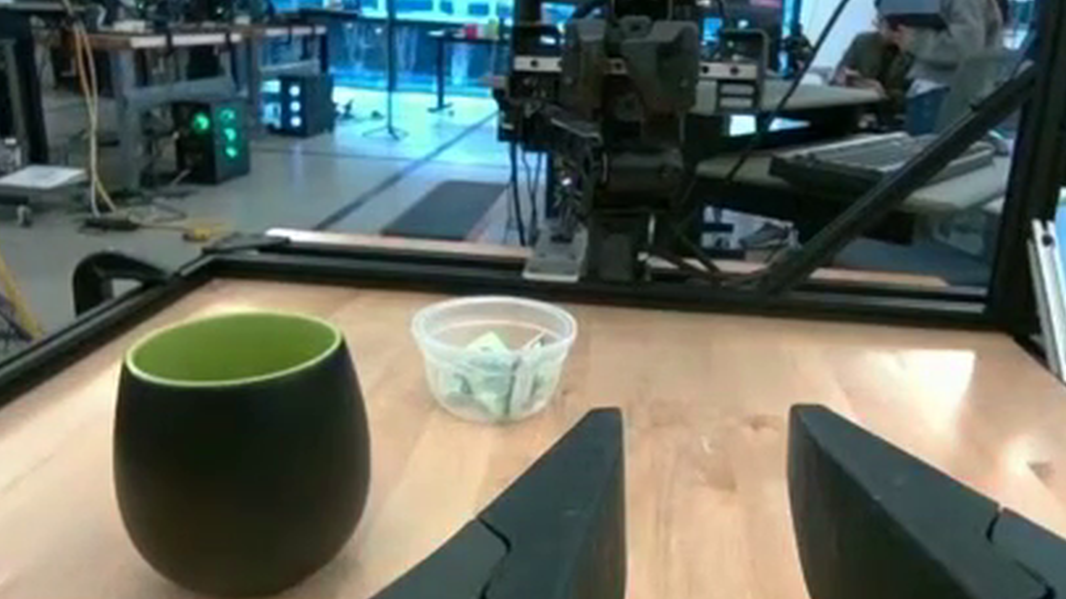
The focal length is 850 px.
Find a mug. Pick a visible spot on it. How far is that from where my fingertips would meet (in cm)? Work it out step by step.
Where the fingertips would meet: at (700, 433), depth ≈ 11.0 cm
Mug: at (237, 419), depth ≈ 32.2 cm
Forward = object depth − fingertip depth = 32.2 − 11.0 = 21.2 cm
Right of the fingertips ≈ -15.6 cm
Down from the fingertips ≈ 3.2 cm
Straight-line distance = √(forward² + right² + down²) = √(21.2² + (-15.6)² + 3.2²) = 26.5 cm
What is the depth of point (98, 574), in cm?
36.9
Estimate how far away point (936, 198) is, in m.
0.947
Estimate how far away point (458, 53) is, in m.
5.922
